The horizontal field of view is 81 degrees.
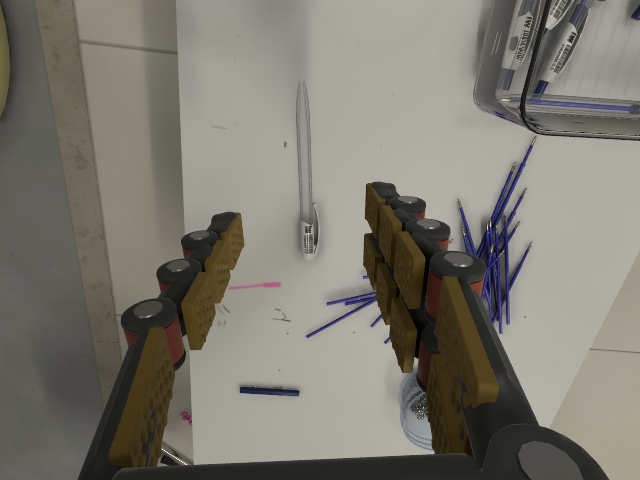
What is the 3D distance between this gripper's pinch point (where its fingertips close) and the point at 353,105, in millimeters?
147

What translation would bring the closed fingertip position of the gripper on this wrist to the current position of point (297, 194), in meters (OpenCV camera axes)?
(-0.011, -0.038, 0.130)

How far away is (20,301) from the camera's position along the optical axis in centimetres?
79.4

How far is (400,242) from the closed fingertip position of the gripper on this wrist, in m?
0.058

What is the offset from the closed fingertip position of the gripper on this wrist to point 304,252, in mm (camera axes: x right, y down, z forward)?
(-5, 8, 140)

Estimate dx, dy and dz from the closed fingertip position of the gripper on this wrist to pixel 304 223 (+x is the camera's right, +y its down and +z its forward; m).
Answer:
(-0.005, -0.015, 0.129)

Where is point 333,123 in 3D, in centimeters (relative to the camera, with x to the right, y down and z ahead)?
(1.0, -8.6, 27.7)

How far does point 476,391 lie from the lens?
0.066m

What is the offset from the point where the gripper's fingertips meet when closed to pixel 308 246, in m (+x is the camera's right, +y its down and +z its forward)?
(-0.002, 0.003, 0.137)

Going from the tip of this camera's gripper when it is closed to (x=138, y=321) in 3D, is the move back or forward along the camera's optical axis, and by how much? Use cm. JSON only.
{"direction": "back", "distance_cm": 6.6}

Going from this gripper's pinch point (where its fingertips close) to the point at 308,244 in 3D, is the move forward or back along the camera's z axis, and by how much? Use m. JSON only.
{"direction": "forward", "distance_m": 0.137}

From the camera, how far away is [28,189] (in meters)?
0.696

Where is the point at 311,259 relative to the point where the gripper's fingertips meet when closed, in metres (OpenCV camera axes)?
(0.000, 0.014, 0.144)

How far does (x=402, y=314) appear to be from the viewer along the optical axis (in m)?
0.127

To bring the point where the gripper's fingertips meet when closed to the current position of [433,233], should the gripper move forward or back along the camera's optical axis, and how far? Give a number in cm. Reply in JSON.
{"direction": "back", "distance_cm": 4.7}

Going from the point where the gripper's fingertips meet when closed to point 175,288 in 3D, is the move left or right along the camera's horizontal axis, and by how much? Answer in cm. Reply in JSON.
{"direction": "left", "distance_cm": 3.9}

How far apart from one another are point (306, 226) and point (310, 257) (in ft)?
0.093

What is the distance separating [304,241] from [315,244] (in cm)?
1.2

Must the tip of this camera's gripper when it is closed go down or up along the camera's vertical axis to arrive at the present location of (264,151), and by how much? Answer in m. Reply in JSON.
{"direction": "up", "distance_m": 0.069}
